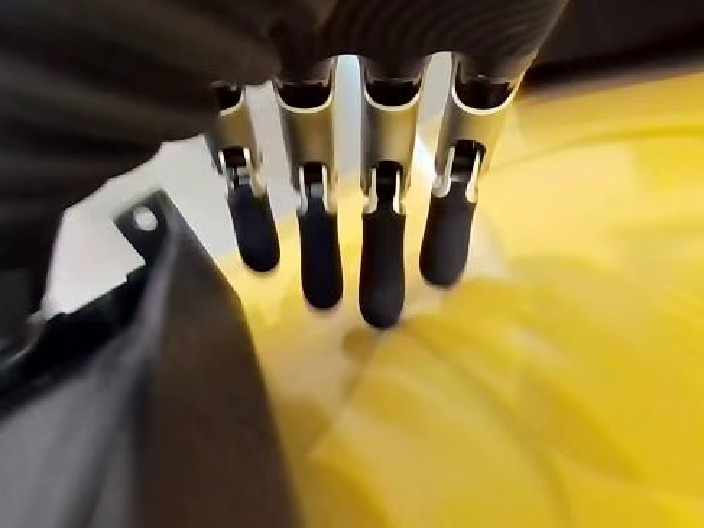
- Camera-wise, pixel x=249, y=175 or pixel x=211, y=502, which is closer?
- Pixel x=211, y=502 is closer to the camera.
- Camera-wise, pixel x=675, y=143 or pixel x=402, y=54, which is closer?
- Pixel x=402, y=54 is closer to the camera.
- Camera-wise, pixel x=616, y=524 or pixel x=113, y=511, which is closer?
- Pixel x=113, y=511 is closer to the camera.
- Is pixel x=122, y=132 less than 100 millimeters away from where the picture was taken? True or false?
- true
